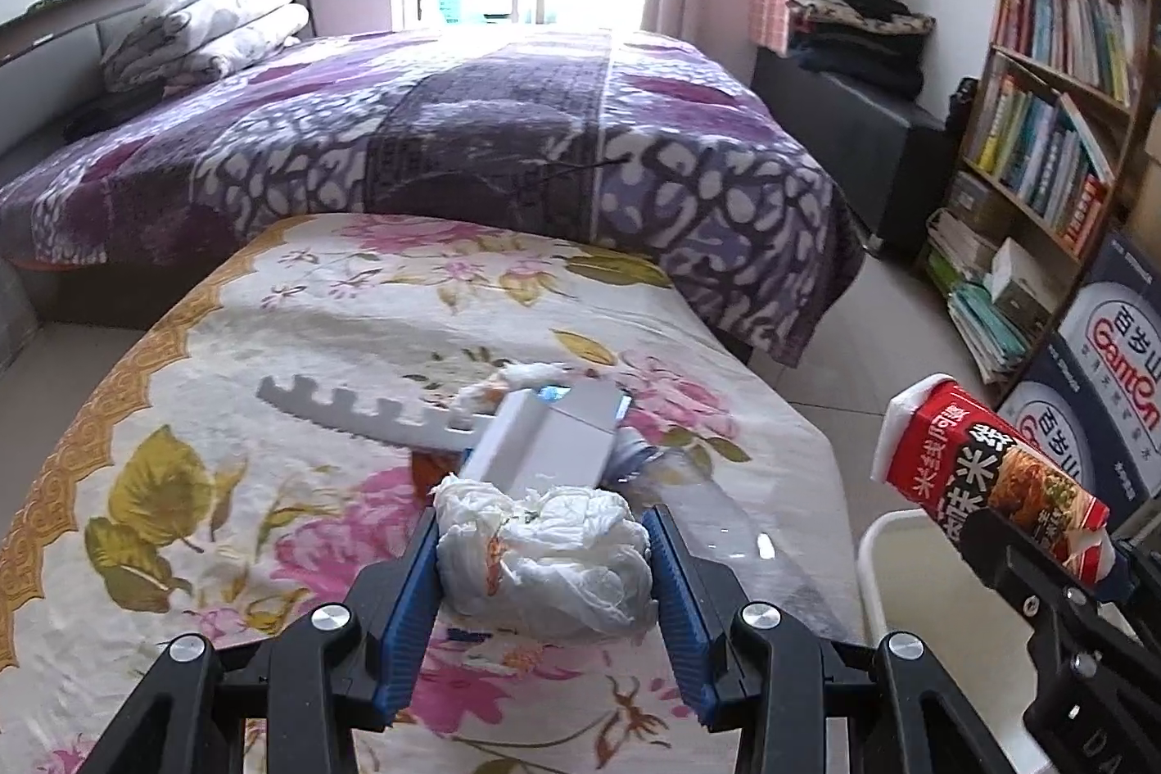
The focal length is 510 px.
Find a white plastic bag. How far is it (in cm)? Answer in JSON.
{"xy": [554, 566], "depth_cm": 9.0}
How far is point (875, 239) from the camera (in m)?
1.080
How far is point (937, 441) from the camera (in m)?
0.122
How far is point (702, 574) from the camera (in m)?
0.089
